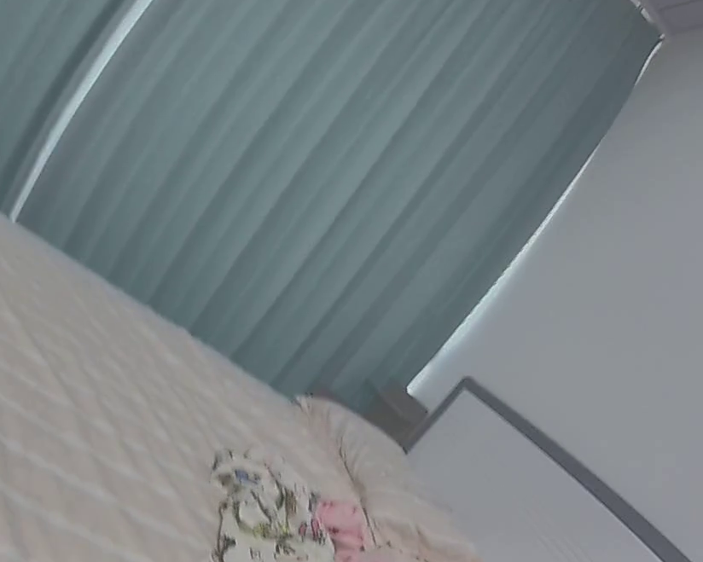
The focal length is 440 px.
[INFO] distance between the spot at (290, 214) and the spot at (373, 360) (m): 0.71
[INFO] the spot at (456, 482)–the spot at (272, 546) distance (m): 0.98
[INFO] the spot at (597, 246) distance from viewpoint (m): 1.67
